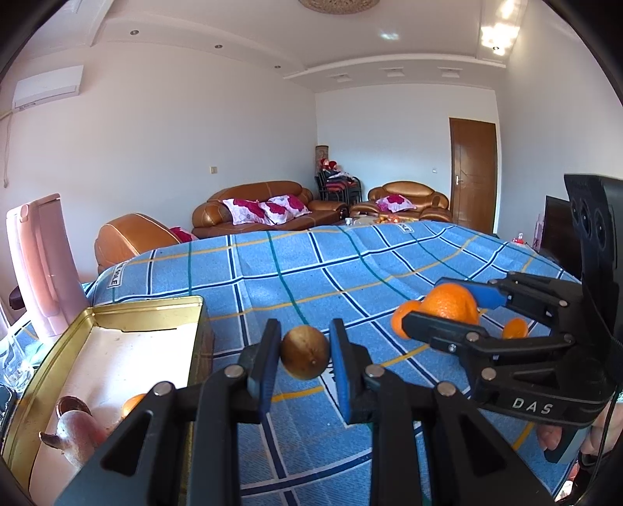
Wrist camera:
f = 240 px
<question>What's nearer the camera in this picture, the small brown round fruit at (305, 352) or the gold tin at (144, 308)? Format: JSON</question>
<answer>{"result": "small brown round fruit"}</answer>
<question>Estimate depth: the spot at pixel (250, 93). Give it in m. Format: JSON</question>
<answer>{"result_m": 2.771}</answer>
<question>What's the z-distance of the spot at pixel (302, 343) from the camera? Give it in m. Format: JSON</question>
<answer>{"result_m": 0.106}</answer>
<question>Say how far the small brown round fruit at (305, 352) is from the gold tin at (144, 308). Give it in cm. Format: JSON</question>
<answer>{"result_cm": 25.1}</answer>
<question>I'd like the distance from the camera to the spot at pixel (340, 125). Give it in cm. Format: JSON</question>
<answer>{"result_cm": 401.4}</answer>
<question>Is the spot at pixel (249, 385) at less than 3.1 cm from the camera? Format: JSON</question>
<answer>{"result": false}</answer>
